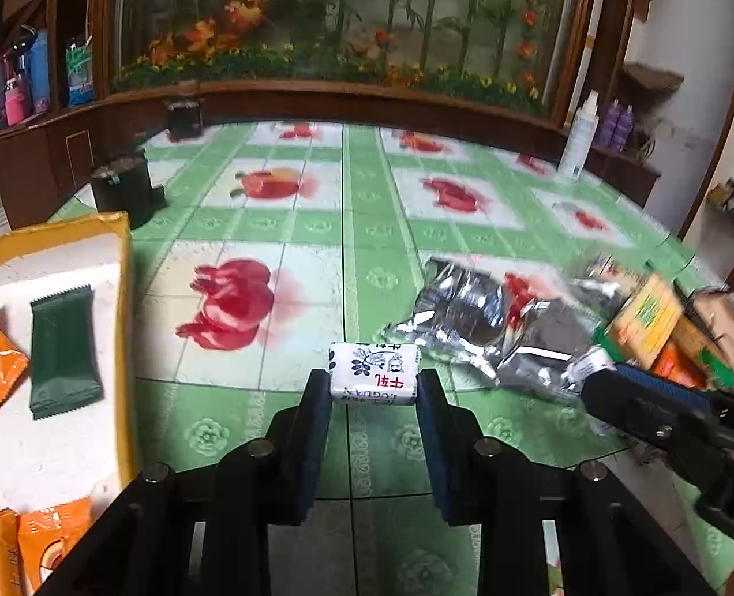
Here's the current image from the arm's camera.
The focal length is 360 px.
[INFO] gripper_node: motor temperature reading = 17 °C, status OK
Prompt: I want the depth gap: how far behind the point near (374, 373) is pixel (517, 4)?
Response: 79.7 cm, approximately.

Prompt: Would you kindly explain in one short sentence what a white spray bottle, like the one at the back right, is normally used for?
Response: It is normally used for spraying a liquid in a mist or jet.

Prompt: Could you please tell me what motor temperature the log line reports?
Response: The log line reports a motor temperature of 17 °C.

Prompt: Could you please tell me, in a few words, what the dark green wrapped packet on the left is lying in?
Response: A white box with yellow edges

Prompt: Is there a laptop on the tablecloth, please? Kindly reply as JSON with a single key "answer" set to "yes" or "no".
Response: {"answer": "no"}

